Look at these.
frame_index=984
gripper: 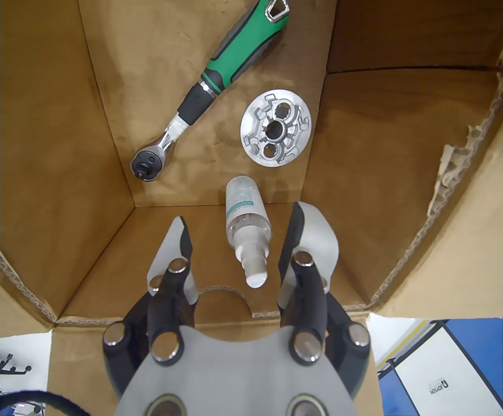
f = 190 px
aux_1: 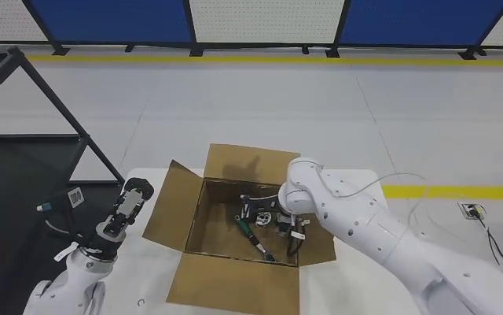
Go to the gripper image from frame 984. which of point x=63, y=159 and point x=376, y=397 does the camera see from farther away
Point x=63, y=159, by depth.
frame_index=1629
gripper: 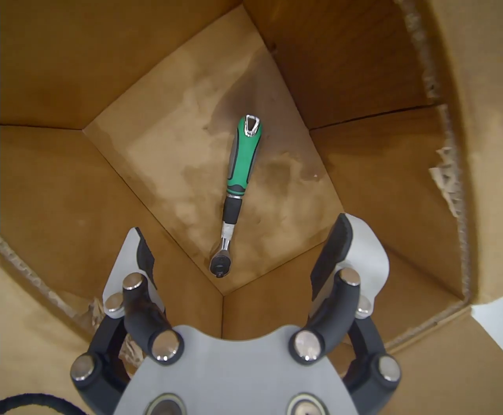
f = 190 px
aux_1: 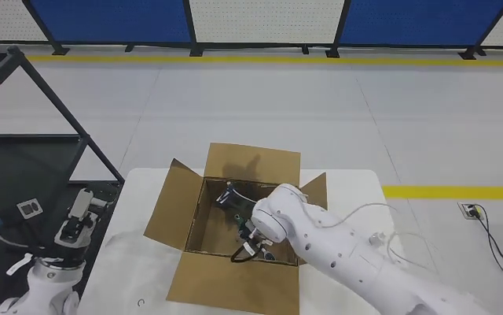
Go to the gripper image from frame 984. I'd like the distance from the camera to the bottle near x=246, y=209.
Approximately 159 millimetres.
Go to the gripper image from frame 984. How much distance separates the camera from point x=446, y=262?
It's roughly 94 millimetres from the lens.
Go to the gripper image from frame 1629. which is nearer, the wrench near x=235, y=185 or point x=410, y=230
Point x=410, y=230, by the look of it.
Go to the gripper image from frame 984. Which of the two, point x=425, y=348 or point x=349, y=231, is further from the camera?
It would be point x=425, y=348.
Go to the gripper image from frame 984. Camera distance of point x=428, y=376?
It's roughly 2105 millimetres from the lens.
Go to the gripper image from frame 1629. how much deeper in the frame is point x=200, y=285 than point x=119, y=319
176 millimetres more distance.
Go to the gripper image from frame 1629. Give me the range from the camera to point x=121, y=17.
Roughly 110 millimetres.
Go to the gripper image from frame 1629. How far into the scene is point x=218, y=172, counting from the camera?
It's roughly 230 millimetres from the lens.
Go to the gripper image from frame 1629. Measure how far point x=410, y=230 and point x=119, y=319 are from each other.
Best guess: 196 millimetres.
